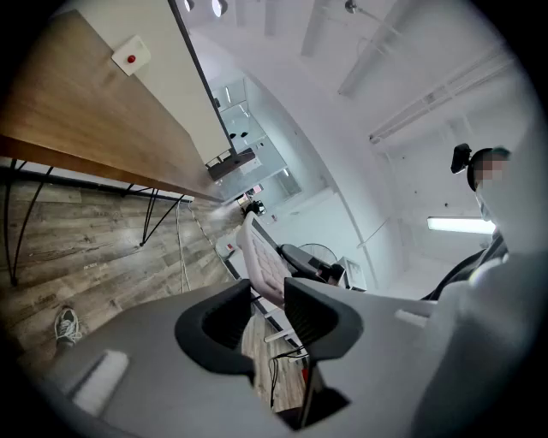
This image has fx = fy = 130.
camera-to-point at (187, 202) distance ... 1.7 meters
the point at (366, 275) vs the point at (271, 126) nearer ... The point at (366, 275)
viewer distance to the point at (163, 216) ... 1.1 meters
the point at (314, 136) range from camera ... 1.8 meters
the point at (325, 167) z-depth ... 1.9 meters
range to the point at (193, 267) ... 1.2 meters
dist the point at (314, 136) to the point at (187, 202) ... 2.2 meters
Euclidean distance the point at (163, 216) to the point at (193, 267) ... 0.6 meters
